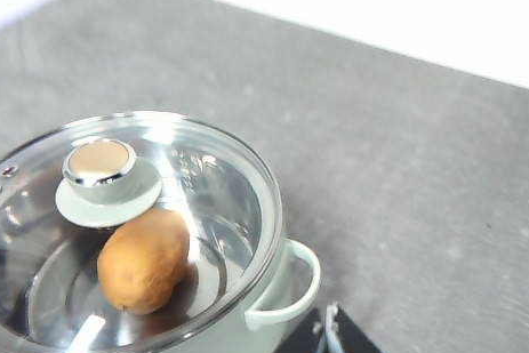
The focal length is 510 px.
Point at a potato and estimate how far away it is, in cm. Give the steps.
Pixel: (143, 257)
Edges: (114, 306), (175, 212)
Size in the image = sqrt((175 - 114)^2 + (306 - 212)^2) = 112 px
Physical size: about 8.9 cm
Distance from the camera = focal length * physical size / size in the image = 510 * 8.9 / 112 = 40.5 cm
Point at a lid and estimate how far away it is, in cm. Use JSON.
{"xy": [26, 297], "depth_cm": 40.3}
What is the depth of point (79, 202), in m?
0.344
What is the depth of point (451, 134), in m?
0.668
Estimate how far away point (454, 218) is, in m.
0.571
